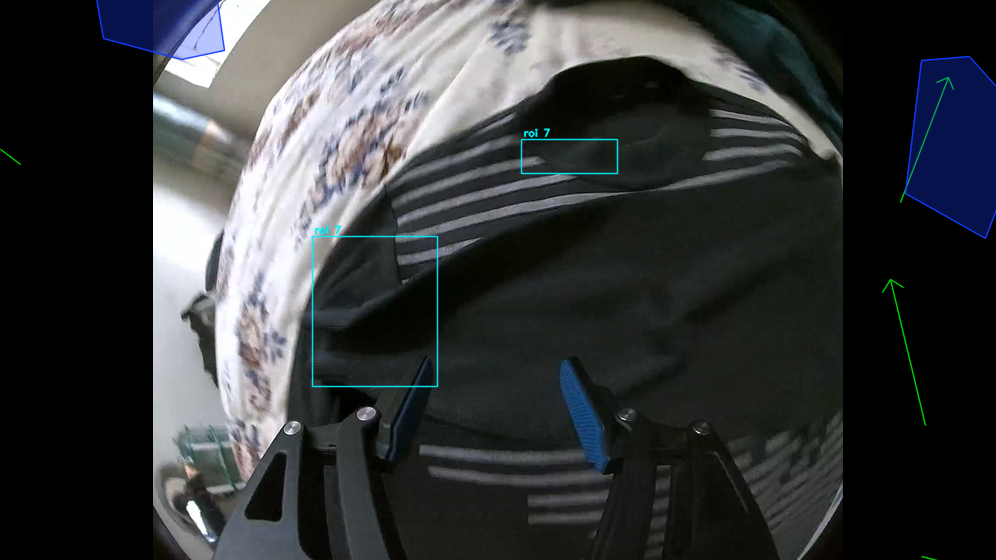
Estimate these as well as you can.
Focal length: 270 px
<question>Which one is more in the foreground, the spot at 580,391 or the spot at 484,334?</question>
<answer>Pretty sure it's the spot at 580,391.</answer>
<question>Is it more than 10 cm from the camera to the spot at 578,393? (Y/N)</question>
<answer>N</answer>
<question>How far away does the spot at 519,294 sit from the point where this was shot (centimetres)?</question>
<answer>Estimated at 14.1 cm.</answer>
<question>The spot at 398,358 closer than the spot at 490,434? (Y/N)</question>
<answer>N</answer>
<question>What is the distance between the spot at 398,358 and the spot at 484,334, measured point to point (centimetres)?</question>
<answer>The distance is about 5.5 cm.</answer>
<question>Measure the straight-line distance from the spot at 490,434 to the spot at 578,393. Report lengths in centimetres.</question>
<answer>Roughly 6.8 cm in a straight line.</answer>
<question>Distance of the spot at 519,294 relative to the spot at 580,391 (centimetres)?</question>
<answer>That's roughly 6.8 cm.</answer>
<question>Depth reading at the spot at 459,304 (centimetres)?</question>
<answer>Looks like 14.8 cm.</answer>
